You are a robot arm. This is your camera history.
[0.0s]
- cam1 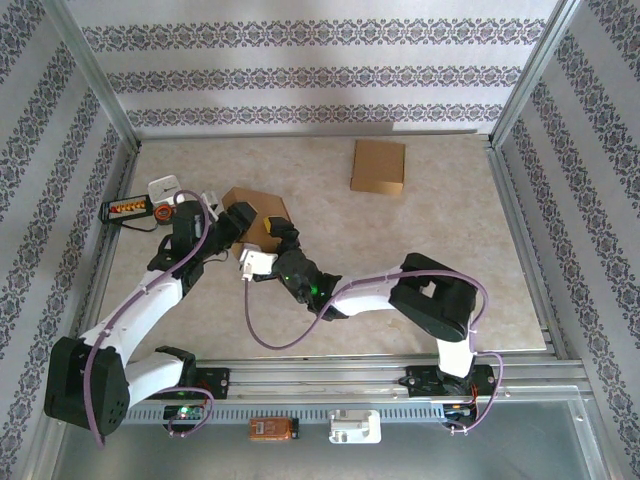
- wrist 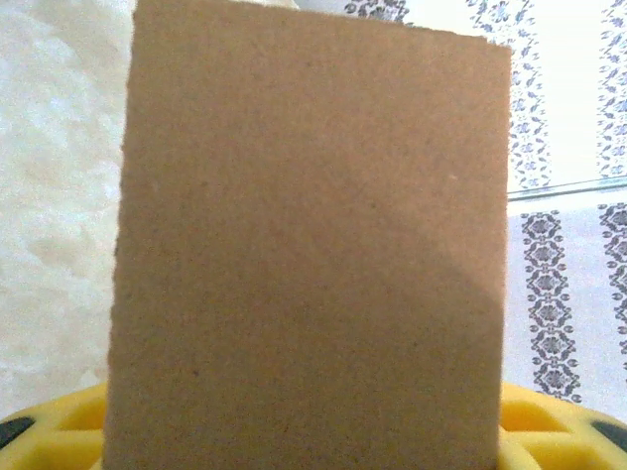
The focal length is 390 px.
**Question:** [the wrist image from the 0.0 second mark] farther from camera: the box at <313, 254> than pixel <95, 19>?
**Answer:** No

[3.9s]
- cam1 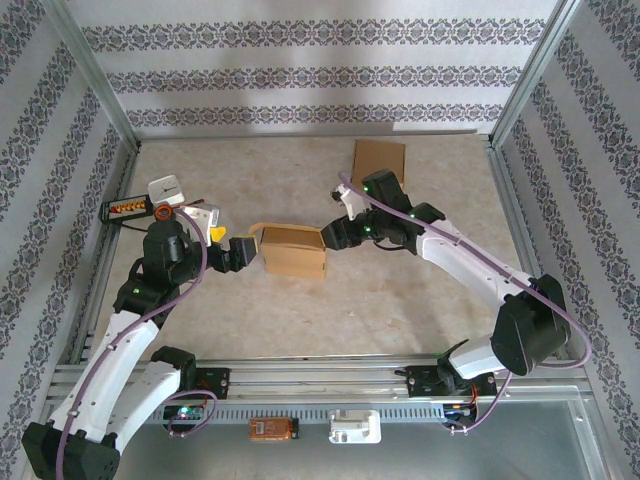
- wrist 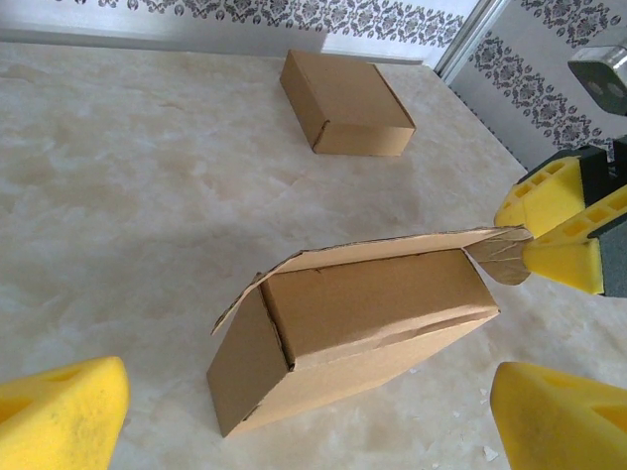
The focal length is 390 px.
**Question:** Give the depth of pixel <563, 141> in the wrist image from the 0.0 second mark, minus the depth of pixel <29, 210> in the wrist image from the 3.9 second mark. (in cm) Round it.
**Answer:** 35

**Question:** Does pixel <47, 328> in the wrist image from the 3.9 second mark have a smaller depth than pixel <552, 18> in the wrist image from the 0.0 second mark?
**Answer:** Yes

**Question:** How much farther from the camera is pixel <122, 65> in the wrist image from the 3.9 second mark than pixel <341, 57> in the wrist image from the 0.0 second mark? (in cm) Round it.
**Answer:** 43

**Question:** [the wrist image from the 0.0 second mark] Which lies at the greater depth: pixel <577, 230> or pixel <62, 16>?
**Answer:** pixel <577, 230>

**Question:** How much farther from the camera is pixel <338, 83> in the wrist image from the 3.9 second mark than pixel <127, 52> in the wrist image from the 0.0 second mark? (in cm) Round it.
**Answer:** 29

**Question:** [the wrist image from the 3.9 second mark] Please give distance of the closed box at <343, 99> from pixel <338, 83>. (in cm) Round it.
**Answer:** 4

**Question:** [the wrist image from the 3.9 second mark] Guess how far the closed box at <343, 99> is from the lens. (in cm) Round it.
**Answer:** 53

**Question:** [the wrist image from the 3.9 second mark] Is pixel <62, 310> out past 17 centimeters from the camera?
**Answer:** Yes

